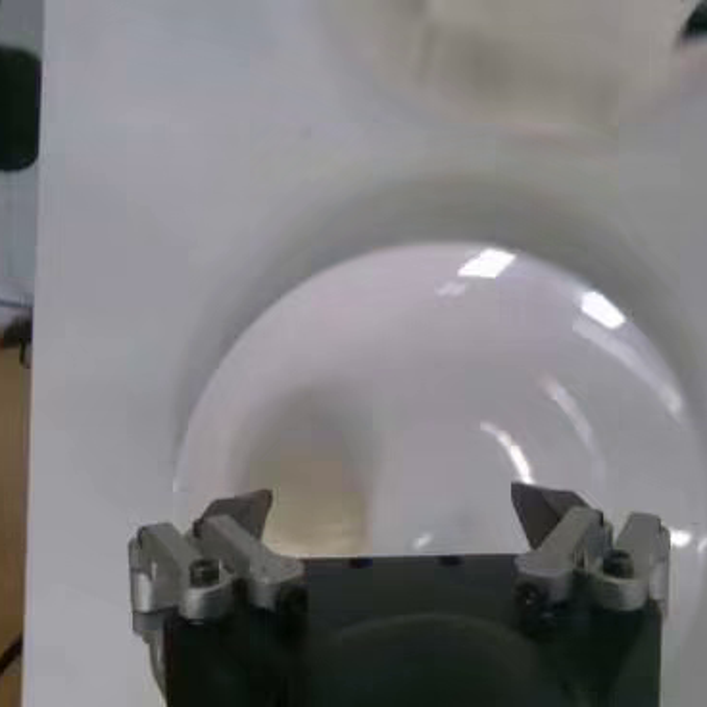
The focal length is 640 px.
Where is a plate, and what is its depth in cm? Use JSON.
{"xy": [440, 385], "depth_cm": 39.0}
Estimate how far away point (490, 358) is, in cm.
39.0
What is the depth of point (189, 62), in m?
0.387
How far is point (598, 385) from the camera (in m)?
0.389
